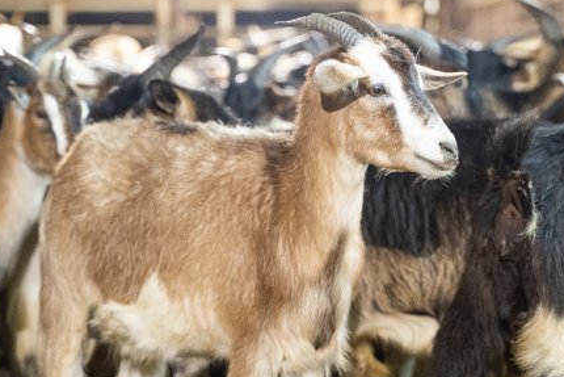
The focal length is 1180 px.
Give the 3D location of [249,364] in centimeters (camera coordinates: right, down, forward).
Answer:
(-11, 62, 419)

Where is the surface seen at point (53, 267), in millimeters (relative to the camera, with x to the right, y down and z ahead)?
(-957, 329, 4915)

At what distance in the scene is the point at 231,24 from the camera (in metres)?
16.0

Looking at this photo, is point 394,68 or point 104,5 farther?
point 104,5

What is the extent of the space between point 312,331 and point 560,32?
5.02 meters

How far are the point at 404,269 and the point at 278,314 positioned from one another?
1007mm

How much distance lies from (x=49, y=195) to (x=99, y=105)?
1534 mm

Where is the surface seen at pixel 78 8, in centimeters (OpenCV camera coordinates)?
(-263, -232, 1516)

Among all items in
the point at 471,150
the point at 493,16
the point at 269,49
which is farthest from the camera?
the point at 493,16

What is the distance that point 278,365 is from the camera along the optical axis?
13.9 ft

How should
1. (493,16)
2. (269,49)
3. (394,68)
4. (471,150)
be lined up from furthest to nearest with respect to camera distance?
(493,16) > (269,49) > (471,150) > (394,68)

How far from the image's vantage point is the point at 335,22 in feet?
13.7

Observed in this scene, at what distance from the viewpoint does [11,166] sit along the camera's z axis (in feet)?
20.4

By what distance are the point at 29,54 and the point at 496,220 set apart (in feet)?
14.3

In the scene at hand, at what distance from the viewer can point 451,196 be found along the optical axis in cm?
500

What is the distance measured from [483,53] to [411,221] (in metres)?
4.42

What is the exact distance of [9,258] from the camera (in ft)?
20.1

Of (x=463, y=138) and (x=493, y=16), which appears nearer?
(x=463, y=138)

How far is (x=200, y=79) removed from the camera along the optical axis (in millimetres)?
11554

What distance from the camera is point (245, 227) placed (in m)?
4.35

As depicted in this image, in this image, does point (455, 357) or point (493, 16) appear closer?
point (455, 357)

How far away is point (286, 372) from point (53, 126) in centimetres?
243

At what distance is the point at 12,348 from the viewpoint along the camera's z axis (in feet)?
20.8
